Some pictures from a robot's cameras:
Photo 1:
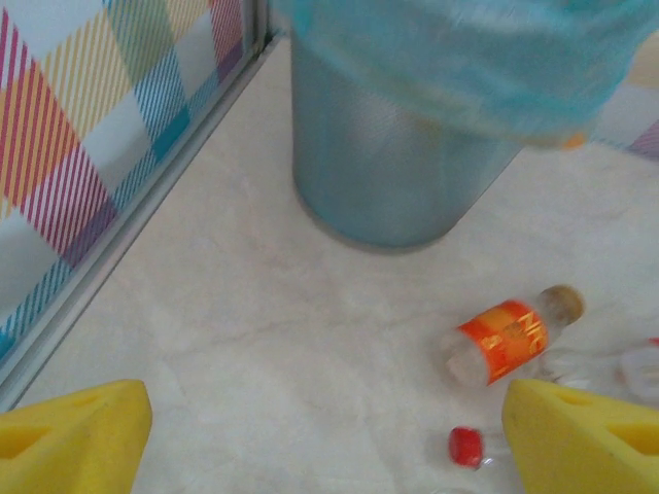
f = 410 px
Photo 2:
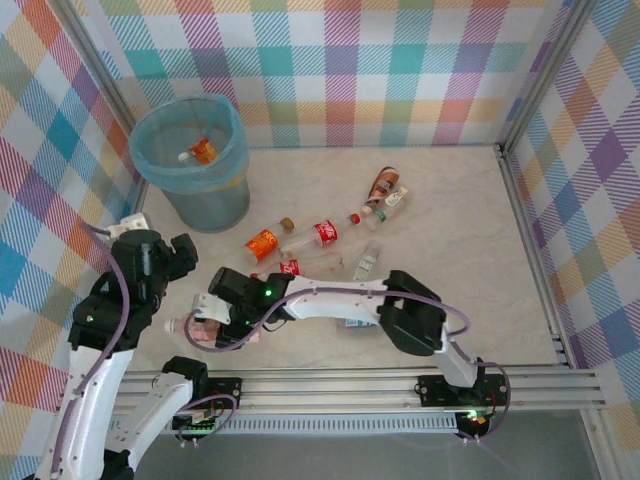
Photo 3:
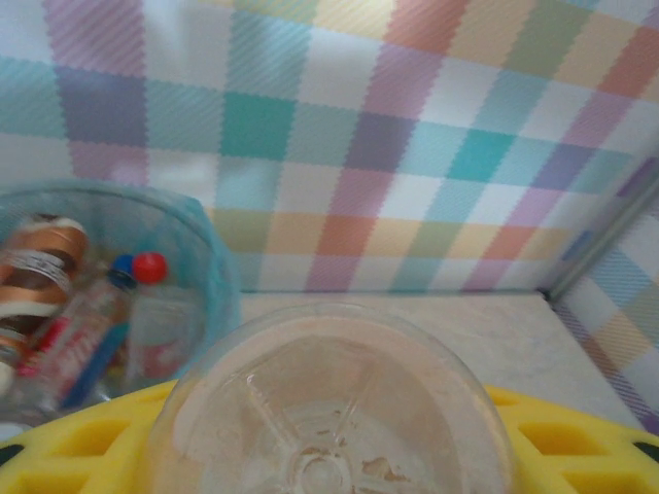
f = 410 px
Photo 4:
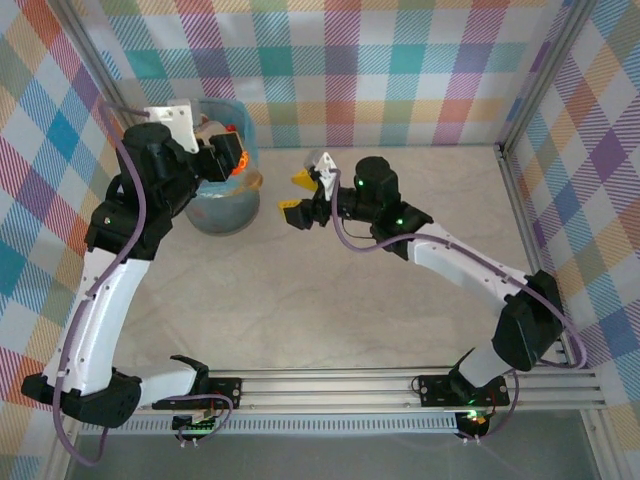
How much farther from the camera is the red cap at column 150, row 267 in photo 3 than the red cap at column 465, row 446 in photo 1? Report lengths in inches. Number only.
2.2
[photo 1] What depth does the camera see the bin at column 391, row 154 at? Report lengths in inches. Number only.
11.9
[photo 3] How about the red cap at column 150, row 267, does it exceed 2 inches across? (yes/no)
no
